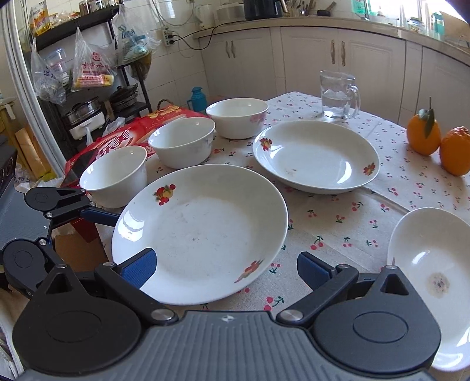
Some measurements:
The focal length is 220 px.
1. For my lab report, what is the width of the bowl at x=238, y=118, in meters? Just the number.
0.091
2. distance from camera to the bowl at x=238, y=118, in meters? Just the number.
0.332
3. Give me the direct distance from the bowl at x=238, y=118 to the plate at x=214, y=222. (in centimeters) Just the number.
18.3
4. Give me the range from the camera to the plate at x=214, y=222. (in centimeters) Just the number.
24.4
